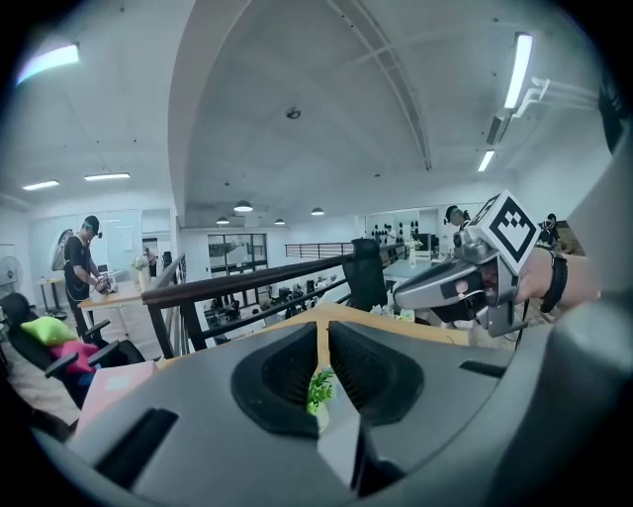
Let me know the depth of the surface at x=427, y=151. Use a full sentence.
Along the camera's viewing axis, the surface at x=427, y=151 is 2964 millimeters out.
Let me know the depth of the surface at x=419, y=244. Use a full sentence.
Along the camera's viewing axis, the surface at x=419, y=244 is 1908 millimeters out.
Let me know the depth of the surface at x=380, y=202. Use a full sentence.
Along the camera's viewing axis, the surface at x=380, y=202 is 5626 millimeters out.
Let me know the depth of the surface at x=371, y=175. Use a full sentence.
Along the camera's viewing axis, the surface at x=371, y=175 is 5247 millimeters out.
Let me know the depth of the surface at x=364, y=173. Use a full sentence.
Along the camera's viewing axis, the surface at x=364, y=173 is 5072 millimeters out.
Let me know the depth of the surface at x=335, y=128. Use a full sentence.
Along the camera's viewing axis, the surface at x=335, y=128 is 2709 millimeters out.
